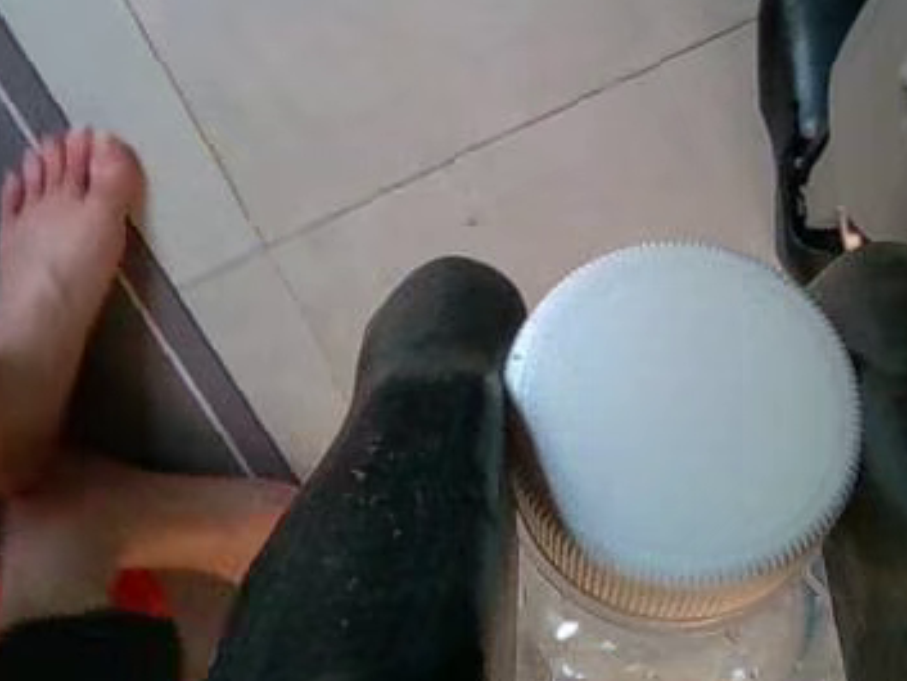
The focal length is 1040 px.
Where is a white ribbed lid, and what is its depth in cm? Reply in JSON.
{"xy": [684, 389], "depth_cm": 7.7}
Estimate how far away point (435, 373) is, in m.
0.074
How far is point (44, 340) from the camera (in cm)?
64.6
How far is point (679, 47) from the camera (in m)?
0.600
